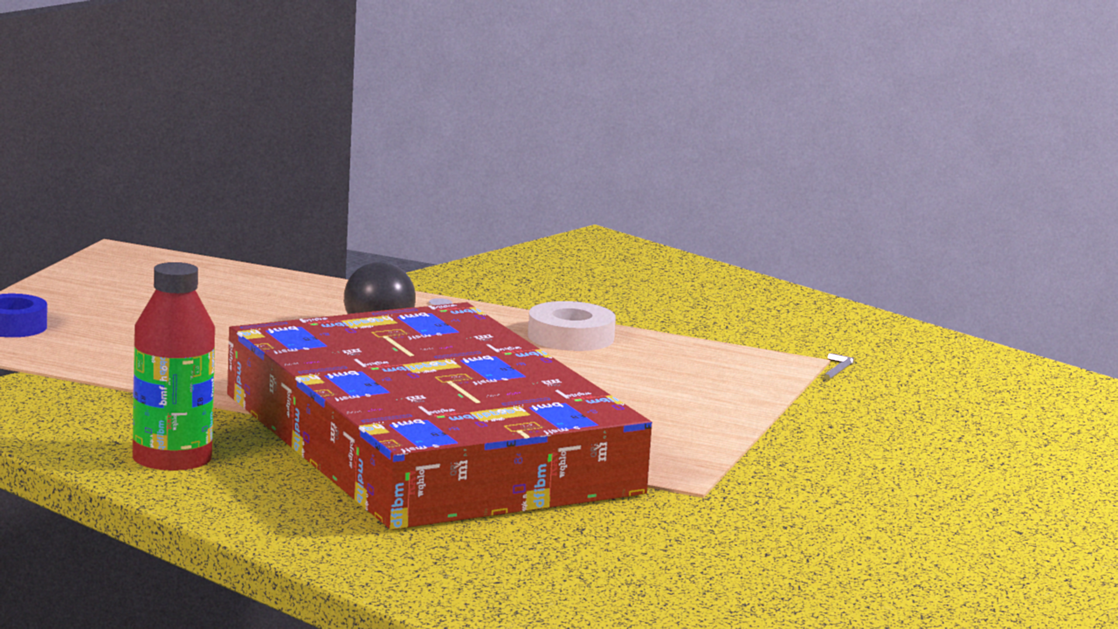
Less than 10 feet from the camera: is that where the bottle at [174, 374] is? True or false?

true

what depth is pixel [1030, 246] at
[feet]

I'd estimate 14.8 feet.

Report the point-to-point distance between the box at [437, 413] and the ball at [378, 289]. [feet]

Straight line: 1.0 feet.

